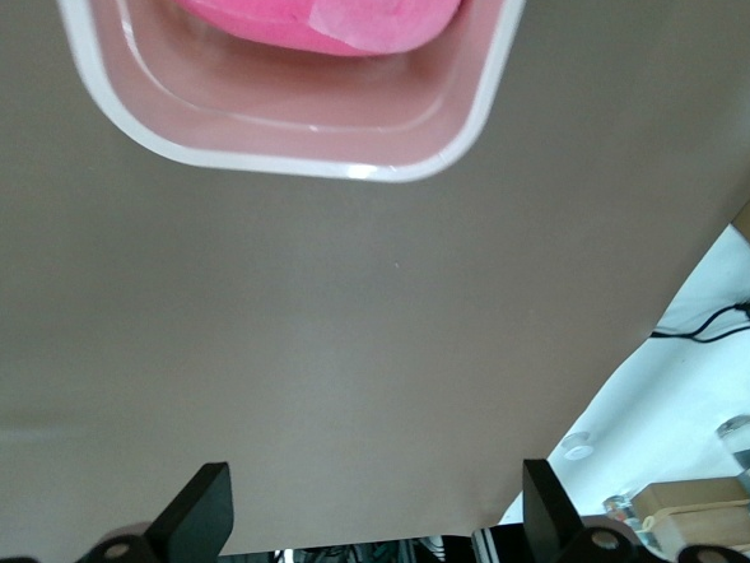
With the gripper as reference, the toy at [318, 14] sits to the left.
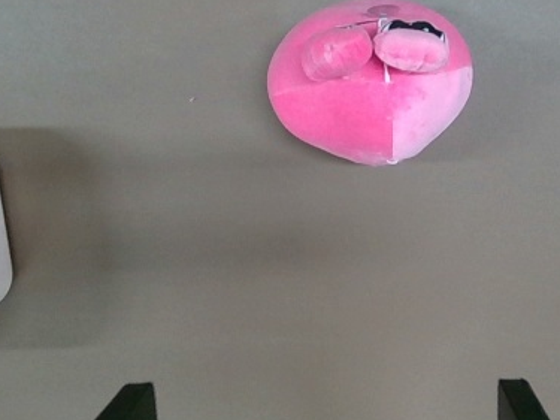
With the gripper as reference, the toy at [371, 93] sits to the right.
